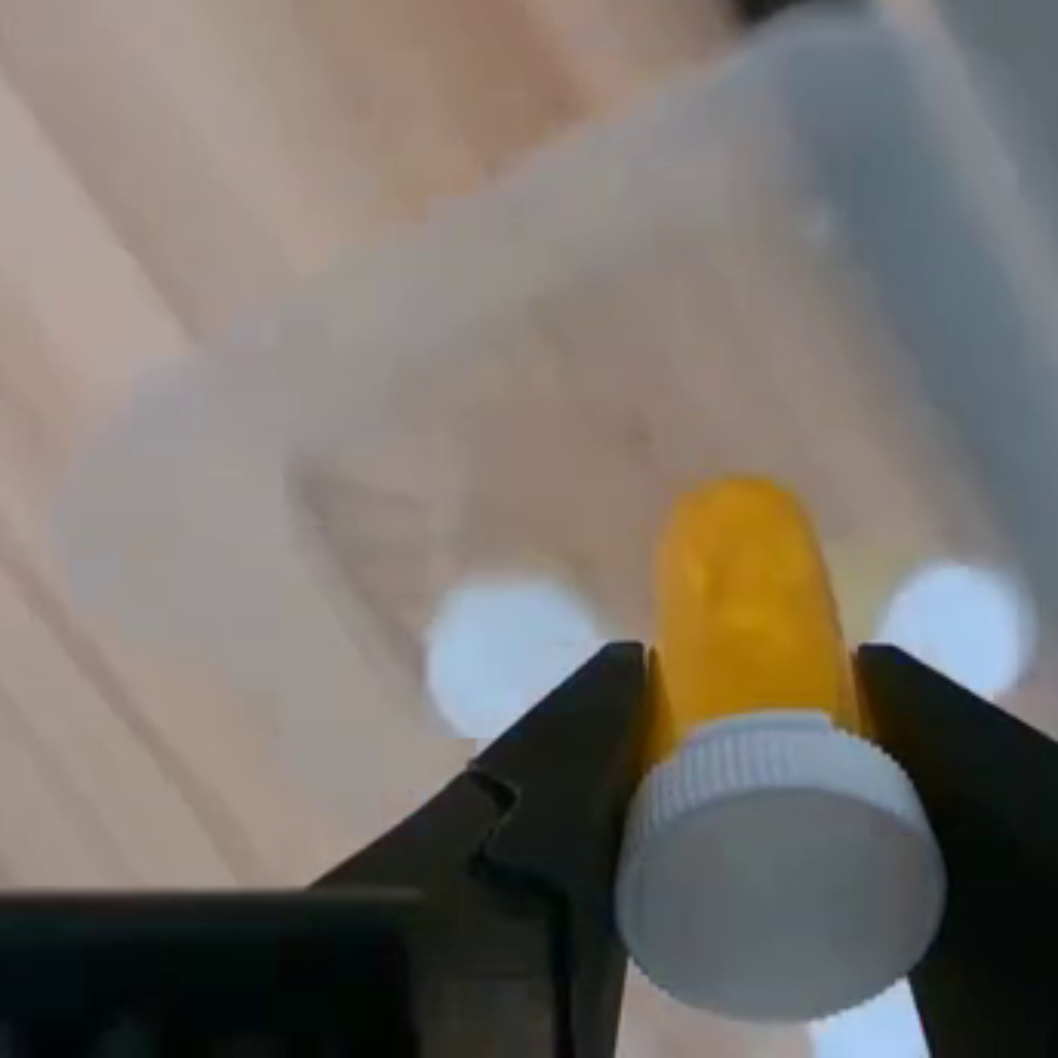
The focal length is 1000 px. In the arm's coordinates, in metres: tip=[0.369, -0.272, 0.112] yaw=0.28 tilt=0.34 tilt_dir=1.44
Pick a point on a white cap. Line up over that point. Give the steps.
White cap: pixel (773, 856)
Going straight down, the gripper lands at: (764, 676)
Gap right in the picture ≈ -0.006 m
Gap up in the picture ≈ -0.007 m
Picture right, in the arm's axes = (cos(yaw), sin(yaw)) = (cos(0.28), sin(0.28)) = (0.961, 0.276)
Picture up, in the arm's axes = (-sin(yaw), cos(yaw)) = (-0.276, 0.961)
Move = gap right · picture right + gap up · picture up = -0.006 · (0.961, 0.276) + (-0.007) · (-0.276, 0.961) = (-0.004, -0.008) m
Target = tip + move = (0.369, -0.272) + (-0.004, -0.008) = (0.365, -0.280) m
Distance to move = √((-0.004)² + (-0.008)²) = 0.009 m
Lined up to begin with (within 0.02 m)? 0.009 < 0.02, so yes
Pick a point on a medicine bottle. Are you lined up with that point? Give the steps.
Medicine bottle: pixel (742, 601)
Going straight down, the gripper lands at: (764, 676)
Gap right in the picture ≈ -0.003 m
Gap up in the picture ≈ 0.009 m
Picture right, in the arm's axes = (cos(yaw), sin(yaw)) = (cos(0.28), sin(0.28)) = (0.961, 0.276)
Picture up, in the arm's axes = (-sin(yaw), cos(yaw)) = (-0.276, 0.961)
Move = gap right · picture right + gap up · picture up = -0.003 · (0.961, 0.276) + 0.009 · (-0.276, 0.961) = (-0.005, 0.008) m
Target = tip + move = (0.369, -0.272) + (-0.005, 0.008) = (0.364, -0.264) m
Distance to move = √((-0.005)² + 0.008²) = 0.009 m
Lined up (within 0.02 m)? 0.009 < 0.02, so yes
